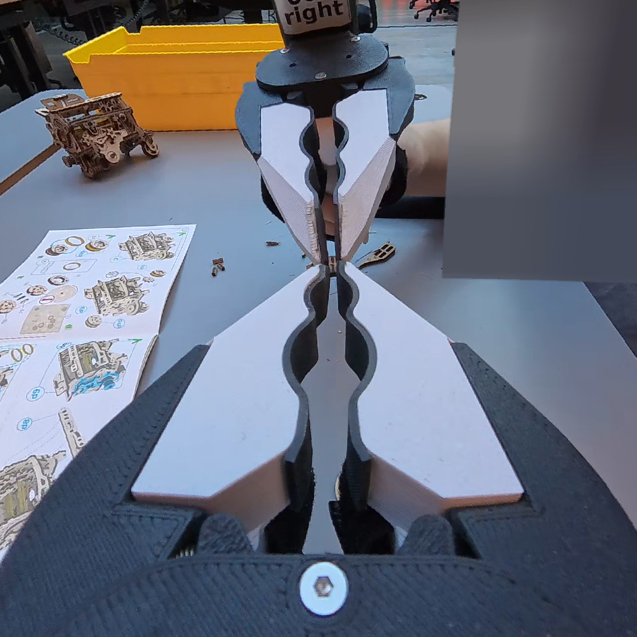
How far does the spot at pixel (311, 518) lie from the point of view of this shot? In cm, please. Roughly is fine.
It's 21 centimeters away.

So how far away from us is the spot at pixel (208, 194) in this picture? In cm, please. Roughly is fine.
Maybe 46 centimeters.

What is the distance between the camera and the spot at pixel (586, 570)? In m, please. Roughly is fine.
I'd estimate 0.05 meters.

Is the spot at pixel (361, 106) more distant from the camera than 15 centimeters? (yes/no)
yes

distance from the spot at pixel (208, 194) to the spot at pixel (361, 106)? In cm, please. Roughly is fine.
The distance is about 30 centimeters.

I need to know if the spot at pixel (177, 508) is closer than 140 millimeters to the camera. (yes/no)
yes

